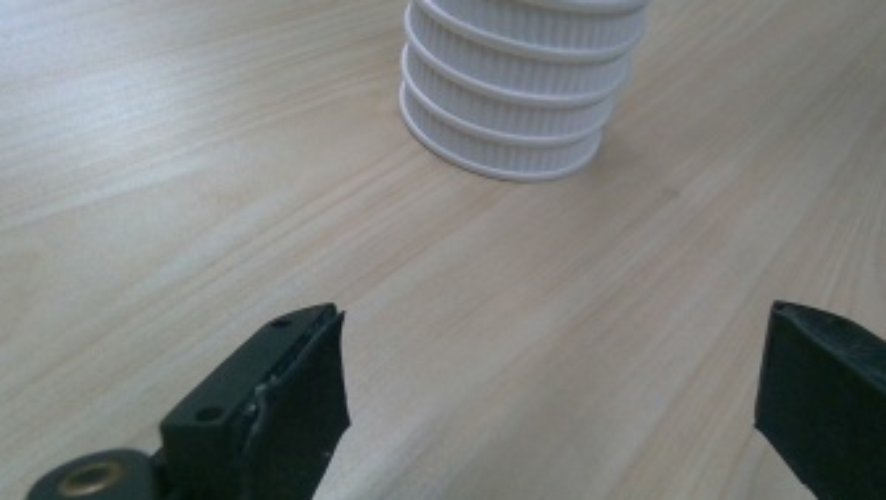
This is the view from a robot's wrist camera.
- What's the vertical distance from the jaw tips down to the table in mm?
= 38
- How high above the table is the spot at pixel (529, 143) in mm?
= 18
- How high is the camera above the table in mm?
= 129
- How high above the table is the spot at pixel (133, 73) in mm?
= 0
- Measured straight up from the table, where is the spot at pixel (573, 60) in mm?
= 47
